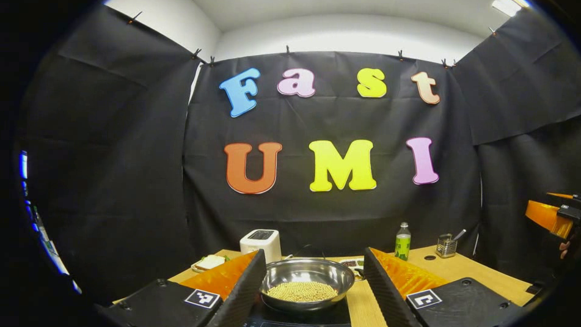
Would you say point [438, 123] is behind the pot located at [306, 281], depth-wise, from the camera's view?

Yep

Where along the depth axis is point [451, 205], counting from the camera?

Approximately 0.803 m

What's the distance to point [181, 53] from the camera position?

Approximately 1.067 m

